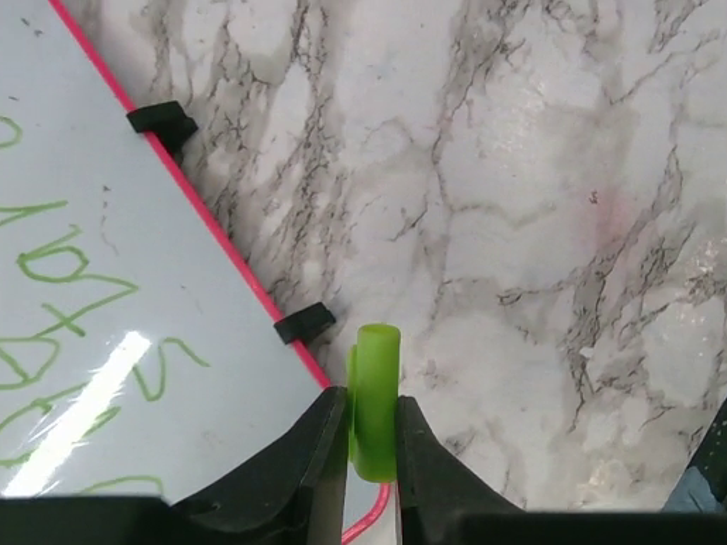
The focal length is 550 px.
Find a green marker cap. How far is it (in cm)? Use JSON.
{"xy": [374, 397], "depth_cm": 14.0}
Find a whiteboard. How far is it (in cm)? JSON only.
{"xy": [76, 93], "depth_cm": 31.9}
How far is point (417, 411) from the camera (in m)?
0.122
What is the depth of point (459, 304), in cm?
31.4
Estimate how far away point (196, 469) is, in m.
0.278
